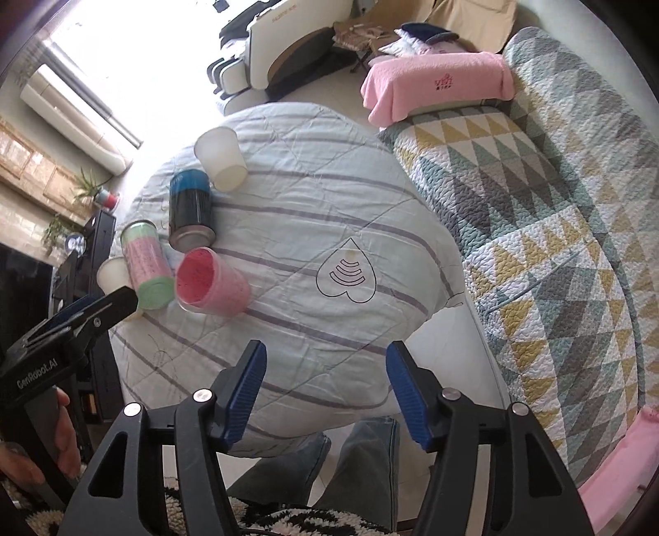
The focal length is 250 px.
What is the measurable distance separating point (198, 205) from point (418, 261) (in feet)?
0.93

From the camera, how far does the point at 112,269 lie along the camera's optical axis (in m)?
0.29

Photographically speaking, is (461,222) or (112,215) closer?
(461,222)

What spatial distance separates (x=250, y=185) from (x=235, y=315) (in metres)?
0.19

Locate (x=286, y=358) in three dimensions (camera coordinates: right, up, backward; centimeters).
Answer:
(-4.1, -8.0, -25.7)

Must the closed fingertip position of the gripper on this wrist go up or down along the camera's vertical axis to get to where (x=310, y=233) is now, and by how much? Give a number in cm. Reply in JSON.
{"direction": "up", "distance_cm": 9.3}

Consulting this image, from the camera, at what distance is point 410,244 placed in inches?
10.52

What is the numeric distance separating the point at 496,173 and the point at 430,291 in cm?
64.4

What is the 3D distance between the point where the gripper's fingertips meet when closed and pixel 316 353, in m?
0.13

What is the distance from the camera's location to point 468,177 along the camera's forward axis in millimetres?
628

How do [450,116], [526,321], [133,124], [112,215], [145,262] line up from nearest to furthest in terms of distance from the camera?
[145,262] < [526,321] < [450,116] < [112,215] < [133,124]

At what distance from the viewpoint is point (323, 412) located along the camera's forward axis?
0.794ft

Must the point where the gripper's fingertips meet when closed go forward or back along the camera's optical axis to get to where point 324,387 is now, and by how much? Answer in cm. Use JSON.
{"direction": "forward", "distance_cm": 11.4}

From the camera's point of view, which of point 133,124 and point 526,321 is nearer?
point 526,321

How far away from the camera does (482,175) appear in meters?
0.62

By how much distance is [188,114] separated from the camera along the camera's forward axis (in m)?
1.80

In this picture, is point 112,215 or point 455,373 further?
point 112,215

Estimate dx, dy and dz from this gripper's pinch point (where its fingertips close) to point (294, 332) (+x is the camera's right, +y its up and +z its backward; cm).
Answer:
(-3.3, -1.6, -13.5)

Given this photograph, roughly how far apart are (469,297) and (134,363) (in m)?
1.05

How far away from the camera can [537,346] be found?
46.0cm

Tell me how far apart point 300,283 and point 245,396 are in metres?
0.19

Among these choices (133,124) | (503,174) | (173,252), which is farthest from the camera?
(133,124)

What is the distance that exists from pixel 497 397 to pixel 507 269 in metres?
0.57

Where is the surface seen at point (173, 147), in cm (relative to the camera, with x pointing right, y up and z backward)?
(-129.8, 115.8, -167.1)

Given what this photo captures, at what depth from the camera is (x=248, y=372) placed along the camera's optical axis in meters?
0.10

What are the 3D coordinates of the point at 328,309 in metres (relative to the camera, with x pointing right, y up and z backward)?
(0.004, -0.028, -0.262)

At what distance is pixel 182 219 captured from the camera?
279 mm
